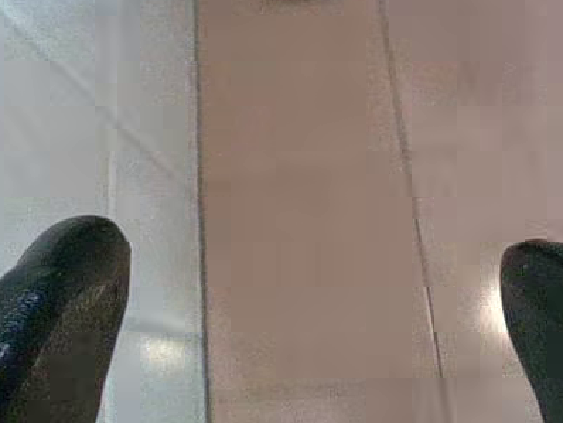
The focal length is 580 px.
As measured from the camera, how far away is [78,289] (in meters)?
0.077

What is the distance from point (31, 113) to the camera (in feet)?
1.296

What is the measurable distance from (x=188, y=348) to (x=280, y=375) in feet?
0.385

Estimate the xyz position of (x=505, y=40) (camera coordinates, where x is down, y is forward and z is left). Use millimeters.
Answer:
(-239, 810, -313)

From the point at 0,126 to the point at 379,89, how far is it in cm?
56.8

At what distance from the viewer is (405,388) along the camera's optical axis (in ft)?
2.189

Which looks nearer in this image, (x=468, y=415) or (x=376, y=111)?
(x=468, y=415)

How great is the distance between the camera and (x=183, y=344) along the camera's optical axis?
0.666 m

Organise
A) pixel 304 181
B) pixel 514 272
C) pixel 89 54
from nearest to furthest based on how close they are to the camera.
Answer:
1. pixel 514 272
2. pixel 89 54
3. pixel 304 181

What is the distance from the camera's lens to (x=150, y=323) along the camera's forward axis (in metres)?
0.573

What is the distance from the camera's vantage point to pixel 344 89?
2.712ft

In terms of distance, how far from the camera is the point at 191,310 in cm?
70.9

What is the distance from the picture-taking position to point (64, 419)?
0.073 metres

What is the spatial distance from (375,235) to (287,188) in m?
0.137

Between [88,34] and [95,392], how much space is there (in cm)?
47.3

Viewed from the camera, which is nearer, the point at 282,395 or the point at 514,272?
the point at 514,272

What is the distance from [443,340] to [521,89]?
359 mm

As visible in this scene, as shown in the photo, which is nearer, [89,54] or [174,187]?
[89,54]

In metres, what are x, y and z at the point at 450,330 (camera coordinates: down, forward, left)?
(0.140, 0.678, -0.198)

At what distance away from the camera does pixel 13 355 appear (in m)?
0.062

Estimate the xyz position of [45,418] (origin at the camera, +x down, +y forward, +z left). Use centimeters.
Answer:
(2.4, 6.7, 2.8)

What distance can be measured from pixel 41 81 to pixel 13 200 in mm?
104

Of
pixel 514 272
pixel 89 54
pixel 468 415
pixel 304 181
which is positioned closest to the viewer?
pixel 514 272
